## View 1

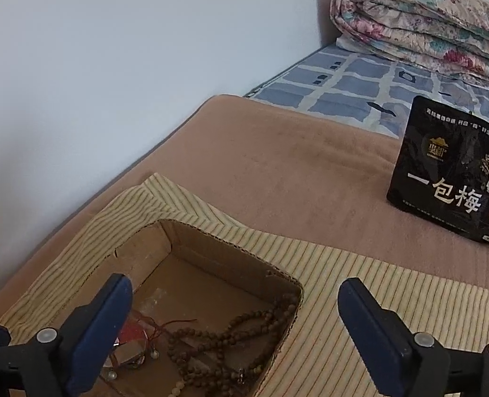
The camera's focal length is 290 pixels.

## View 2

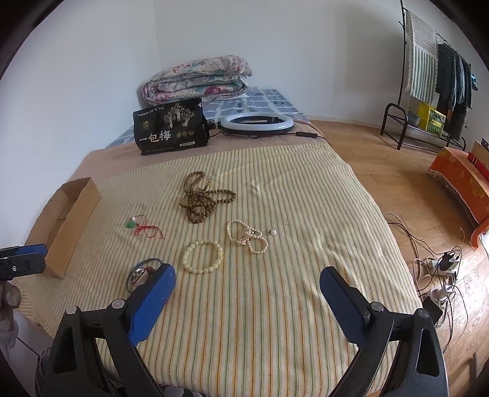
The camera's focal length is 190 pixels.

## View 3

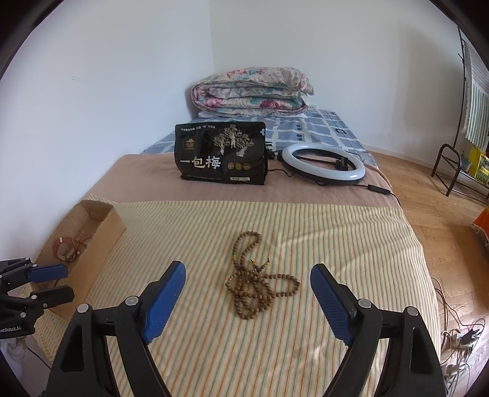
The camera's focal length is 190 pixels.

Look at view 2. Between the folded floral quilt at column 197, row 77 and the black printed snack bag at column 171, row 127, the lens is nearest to the black printed snack bag.
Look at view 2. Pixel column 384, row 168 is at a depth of 100 centimeters.
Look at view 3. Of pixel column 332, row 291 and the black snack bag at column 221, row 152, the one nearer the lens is pixel column 332, row 291.
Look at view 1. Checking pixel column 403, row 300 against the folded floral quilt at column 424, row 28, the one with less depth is pixel column 403, row 300.
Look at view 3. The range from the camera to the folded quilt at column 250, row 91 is 96 centimeters.
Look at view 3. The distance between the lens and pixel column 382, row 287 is 22 centimeters.
